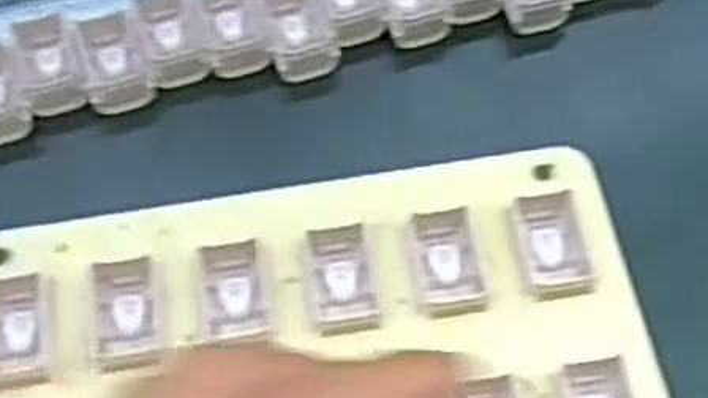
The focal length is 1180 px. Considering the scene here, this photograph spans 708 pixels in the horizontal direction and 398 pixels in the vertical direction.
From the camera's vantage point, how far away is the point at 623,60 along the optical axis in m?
0.428

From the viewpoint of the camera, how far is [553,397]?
1.084 ft

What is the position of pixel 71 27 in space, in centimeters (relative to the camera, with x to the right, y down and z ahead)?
(-10.0, -6.1, 41.9)

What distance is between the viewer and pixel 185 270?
35.2 cm

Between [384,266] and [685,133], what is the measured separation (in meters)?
0.125

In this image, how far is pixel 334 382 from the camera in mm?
233

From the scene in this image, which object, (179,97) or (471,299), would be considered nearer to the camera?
(471,299)

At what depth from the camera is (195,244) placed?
1.168 feet

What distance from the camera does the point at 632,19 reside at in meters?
0.437

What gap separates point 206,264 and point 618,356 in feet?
0.402

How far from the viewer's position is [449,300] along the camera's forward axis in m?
0.352

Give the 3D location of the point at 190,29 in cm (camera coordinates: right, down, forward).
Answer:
(-5.8, -6.1, 42.3)

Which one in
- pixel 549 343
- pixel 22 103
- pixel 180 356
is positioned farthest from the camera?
pixel 22 103

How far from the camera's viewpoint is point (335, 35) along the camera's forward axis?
0.418m

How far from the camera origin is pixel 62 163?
0.418 m

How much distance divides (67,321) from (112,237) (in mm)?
30

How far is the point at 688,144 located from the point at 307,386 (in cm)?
21.9

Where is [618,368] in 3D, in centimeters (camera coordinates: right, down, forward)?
(7.5, 4.8, 33.5)

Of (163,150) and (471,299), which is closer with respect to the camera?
(471,299)

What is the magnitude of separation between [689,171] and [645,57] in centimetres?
5.2

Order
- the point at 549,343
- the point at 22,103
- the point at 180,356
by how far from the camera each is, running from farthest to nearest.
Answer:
1. the point at 22,103
2. the point at 549,343
3. the point at 180,356

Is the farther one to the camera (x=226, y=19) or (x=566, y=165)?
(x=226, y=19)

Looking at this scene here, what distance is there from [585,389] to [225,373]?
0.473 ft
